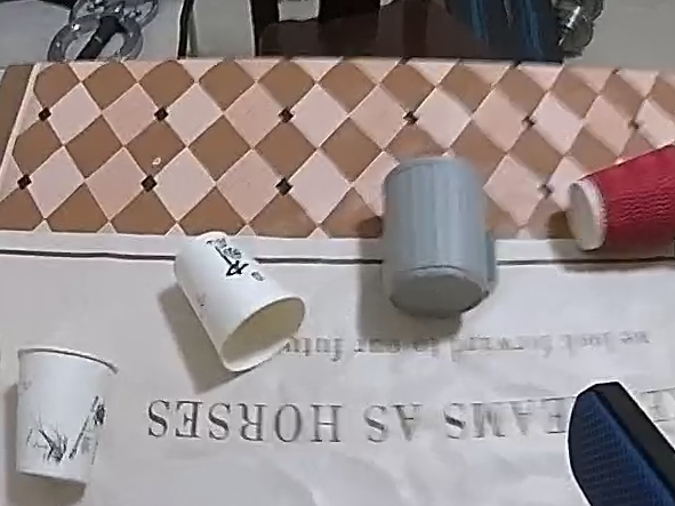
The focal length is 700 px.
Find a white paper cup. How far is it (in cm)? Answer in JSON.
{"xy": [249, 312], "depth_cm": 46.9}
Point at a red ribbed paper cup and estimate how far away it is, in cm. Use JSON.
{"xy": [649, 198], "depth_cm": 52.3}
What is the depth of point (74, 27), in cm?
119.6
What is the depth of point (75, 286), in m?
0.557
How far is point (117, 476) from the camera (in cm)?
46.3
